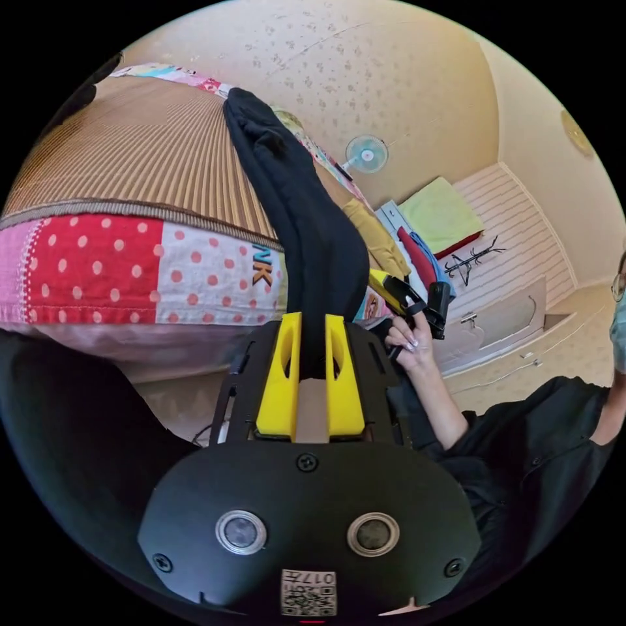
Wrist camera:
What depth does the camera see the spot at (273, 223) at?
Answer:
approximately 0.24 m
